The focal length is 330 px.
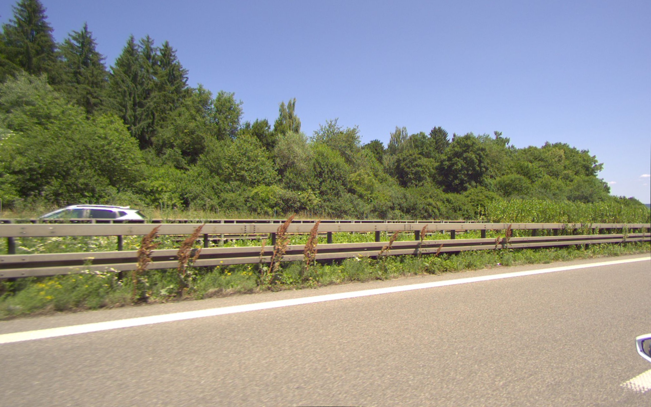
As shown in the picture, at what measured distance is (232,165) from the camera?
119 feet

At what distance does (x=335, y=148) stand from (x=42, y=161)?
33324 mm

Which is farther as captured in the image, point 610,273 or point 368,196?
point 368,196

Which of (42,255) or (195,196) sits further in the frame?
(195,196)

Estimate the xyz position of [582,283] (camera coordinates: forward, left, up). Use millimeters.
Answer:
(6969, -5317, -1544)

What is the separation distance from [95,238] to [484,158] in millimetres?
69280

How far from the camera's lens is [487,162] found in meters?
66.3

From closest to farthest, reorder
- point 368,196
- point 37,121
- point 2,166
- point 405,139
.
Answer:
1. point 2,166
2. point 37,121
3. point 368,196
4. point 405,139

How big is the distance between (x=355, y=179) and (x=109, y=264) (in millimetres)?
37721

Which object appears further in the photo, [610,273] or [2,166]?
[2,166]

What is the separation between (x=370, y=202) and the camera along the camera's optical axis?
40965 mm

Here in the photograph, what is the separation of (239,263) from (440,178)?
65.7 metres

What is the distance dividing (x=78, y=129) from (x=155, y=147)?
15.4m

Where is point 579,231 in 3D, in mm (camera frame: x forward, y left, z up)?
(12235, -9210, -898)

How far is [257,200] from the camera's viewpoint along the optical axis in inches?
1349

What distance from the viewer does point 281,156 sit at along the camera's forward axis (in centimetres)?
4184

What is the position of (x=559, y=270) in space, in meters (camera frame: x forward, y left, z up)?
(8.32, -5.78, -1.55)

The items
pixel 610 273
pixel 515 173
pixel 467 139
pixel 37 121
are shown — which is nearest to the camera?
pixel 610 273

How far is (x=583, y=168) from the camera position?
7876cm

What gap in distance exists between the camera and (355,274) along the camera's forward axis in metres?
6.83

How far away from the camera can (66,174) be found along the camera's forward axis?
87.7ft

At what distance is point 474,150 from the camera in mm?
64649

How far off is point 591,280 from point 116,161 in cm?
3497
